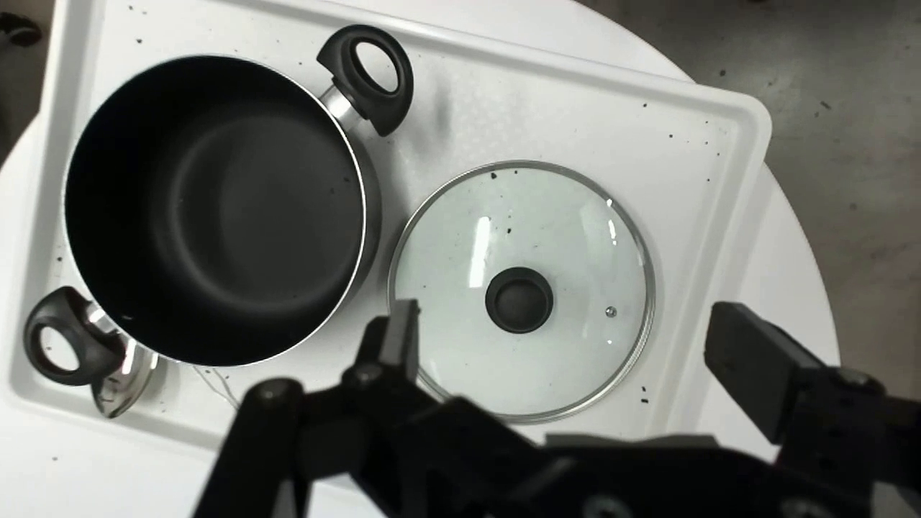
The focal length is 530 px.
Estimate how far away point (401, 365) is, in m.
0.12
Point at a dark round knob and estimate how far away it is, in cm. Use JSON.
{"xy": [519, 296], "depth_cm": 44.1}
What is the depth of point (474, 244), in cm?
50.3
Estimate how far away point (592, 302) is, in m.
0.49
